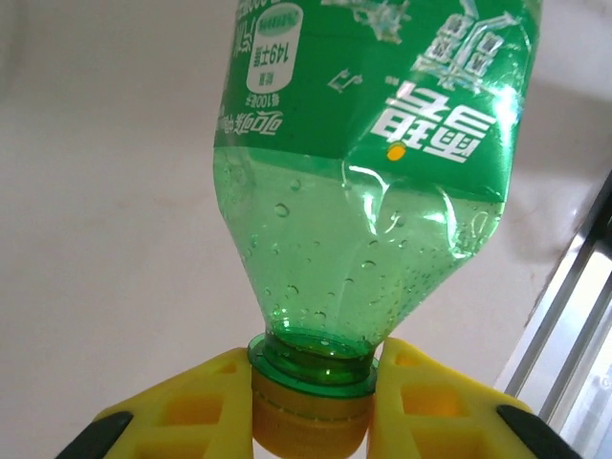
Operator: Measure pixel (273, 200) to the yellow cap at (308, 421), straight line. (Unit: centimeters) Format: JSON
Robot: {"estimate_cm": 4.0}
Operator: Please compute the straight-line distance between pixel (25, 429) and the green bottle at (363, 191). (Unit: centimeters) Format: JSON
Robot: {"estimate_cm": 22.9}
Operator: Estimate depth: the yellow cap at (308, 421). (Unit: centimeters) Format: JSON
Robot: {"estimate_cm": 6.7}
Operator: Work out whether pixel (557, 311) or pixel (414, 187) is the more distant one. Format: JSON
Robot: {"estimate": "pixel (557, 311)"}
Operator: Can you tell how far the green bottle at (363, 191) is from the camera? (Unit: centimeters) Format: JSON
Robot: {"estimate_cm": 6.1}
